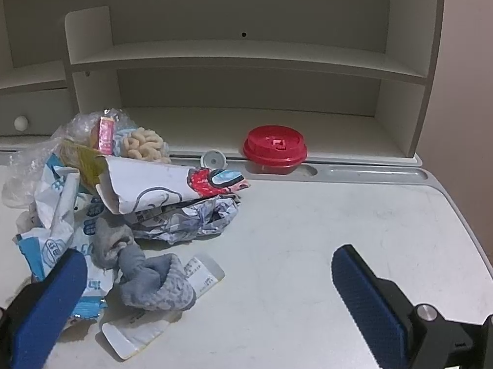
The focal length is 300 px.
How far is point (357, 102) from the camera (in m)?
0.496
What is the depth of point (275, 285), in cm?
22.6
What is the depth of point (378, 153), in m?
0.392
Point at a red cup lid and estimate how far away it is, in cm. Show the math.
Location: (280, 147)
Edges: (243, 146), (306, 146)
Span in the image = 306 - 243 = 63 px
Actual span ≈ 8.2 cm
Depth = focal length · actual span / span in the image = 300 · 8.2 / 63 = 39.0 cm
